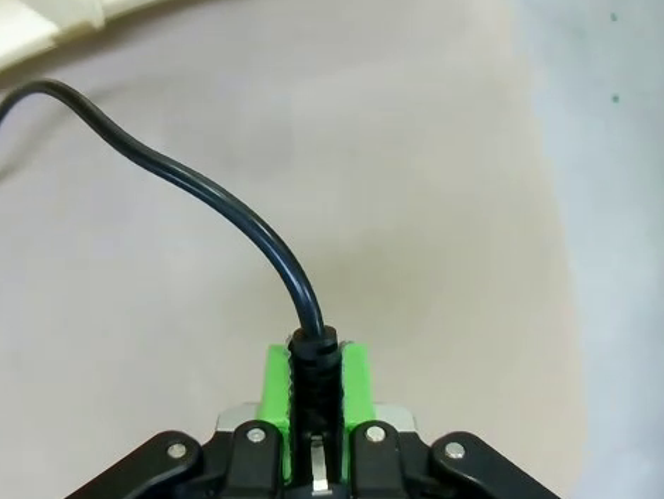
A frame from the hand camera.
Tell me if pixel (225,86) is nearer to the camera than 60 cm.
Yep.

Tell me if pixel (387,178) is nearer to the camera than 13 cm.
Nope.

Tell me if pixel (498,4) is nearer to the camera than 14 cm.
Nope.

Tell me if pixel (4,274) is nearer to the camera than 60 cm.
Yep.

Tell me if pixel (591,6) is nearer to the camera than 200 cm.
Yep.

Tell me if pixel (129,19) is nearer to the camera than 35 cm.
Yep.

